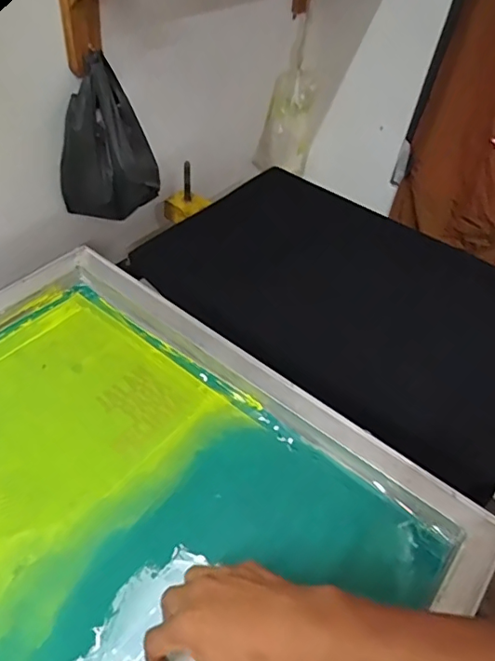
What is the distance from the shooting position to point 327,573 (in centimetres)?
52.2

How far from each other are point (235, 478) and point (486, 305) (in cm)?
50.9

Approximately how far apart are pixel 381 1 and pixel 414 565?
0.988 metres

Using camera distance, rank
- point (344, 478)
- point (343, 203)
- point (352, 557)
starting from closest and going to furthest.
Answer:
point (352, 557) < point (344, 478) < point (343, 203)

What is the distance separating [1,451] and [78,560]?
0.511ft

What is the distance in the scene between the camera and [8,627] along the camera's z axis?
462 millimetres

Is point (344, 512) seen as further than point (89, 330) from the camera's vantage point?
No

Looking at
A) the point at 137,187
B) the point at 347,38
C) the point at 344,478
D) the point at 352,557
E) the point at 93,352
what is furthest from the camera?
the point at 347,38

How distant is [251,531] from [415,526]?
17.4cm

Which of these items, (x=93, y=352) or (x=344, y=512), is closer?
(x=344, y=512)

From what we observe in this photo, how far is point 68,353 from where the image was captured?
678 mm

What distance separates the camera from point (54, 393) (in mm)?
632

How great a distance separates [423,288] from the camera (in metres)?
0.869

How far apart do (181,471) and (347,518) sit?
184mm

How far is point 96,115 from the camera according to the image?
76.0cm

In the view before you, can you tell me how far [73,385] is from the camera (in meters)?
0.643

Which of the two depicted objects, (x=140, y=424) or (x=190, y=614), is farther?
(x=140, y=424)

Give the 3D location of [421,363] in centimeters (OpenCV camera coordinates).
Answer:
(28.9, 5.5, 86.7)

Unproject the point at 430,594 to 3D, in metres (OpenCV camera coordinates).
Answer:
(0.182, 0.262, 0.519)

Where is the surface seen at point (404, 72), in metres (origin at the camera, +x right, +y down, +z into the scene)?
(0.315, -0.519, 1.051)

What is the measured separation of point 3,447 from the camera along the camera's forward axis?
0.578 meters

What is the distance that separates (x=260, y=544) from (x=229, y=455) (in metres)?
0.101

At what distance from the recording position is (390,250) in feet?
2.952
